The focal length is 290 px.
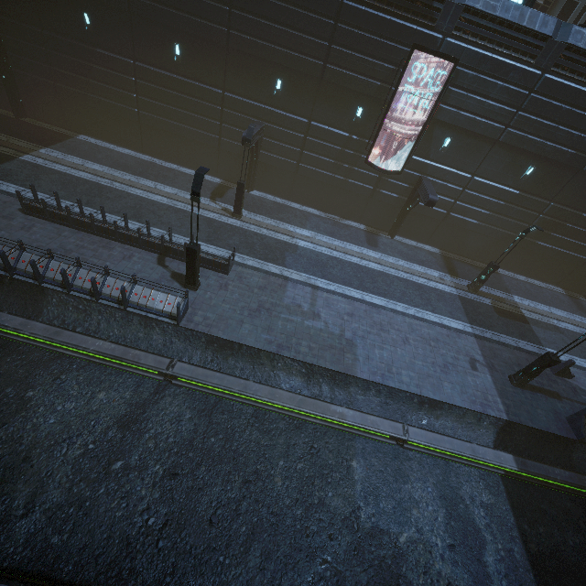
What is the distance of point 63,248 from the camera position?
14.1m

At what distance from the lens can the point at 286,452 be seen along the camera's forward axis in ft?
36.6

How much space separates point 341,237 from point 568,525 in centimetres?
1837

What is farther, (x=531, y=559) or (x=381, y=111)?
(x=381, y=111)

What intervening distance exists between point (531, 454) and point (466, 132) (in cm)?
1871

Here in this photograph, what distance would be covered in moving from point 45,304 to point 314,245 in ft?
48.0

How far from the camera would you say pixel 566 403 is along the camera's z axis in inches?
605

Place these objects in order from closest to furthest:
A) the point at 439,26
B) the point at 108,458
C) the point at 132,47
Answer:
the point at 108,458 → the point at 439,26 → the point at 132,47

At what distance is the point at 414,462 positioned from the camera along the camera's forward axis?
1216 centimetres

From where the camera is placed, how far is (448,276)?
21688 millimetres

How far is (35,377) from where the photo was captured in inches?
425

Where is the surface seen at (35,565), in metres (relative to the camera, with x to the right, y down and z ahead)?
(-6.73, 7.11, 7.65)

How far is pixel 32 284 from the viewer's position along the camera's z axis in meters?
12.4

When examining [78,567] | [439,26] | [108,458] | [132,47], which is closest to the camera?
[78,567]

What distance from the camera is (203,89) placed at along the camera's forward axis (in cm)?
1942

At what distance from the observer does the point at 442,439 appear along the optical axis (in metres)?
12.4

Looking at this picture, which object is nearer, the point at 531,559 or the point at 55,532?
the point at 55,532

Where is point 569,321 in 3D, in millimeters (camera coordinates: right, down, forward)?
(20265, 2110, 21438)

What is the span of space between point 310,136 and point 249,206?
6452 millimetres

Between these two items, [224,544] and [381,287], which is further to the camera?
[381,287]

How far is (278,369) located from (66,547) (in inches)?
327

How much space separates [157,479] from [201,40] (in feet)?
75.9

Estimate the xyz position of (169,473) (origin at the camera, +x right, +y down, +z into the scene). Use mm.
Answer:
(-4108, 6032, 9773)
